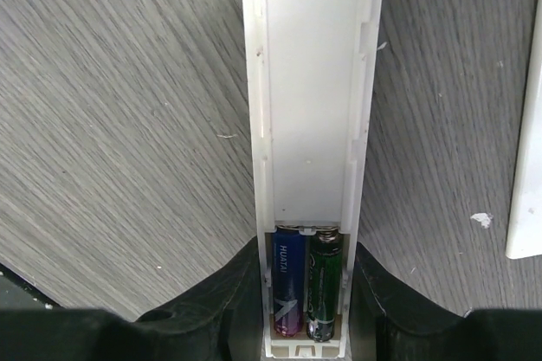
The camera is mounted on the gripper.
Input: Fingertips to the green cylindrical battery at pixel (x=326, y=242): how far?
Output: 3.8 cm
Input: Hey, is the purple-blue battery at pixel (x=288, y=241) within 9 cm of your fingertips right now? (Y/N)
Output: Y
